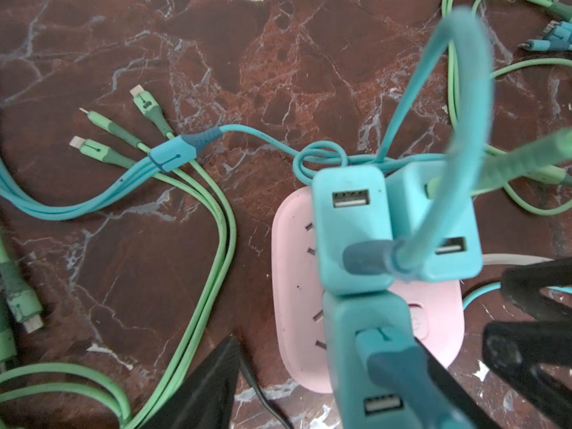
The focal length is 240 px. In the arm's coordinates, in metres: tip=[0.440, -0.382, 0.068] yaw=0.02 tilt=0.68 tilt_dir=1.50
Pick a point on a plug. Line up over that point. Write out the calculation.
Plug: at (346, 371)
Going straight down, the gripper lands at: (315, 335)
Offset right in the picture ≈ 0.007 m
Offset up in the picture ≈ 0.001 m
Picture right, in the arm's axes = (cos(yaw), sin(yaw)) = (cos(0.02), sin(0.02)) = (1.000, 0.020)
Picture up, in the arm's axes = (-sin(yaw), cos(yaw)) = (-0.020, 1.000)
Move = offset right × picture right + offset up × picture up = 0.007 × (1.000, 0.020) + 0.001 × (-0.020, 1.000) = (0.007, 0.001) m
Goal = tip + move = (0.440, -0.382) + (0.007, 0.001) = (0.447, -0.381) m
Length of the move = √(0.007² + 0.001²) = 0.007 m
Lined up already (within 0.02 m)? 0.007 < 0.02, so yes
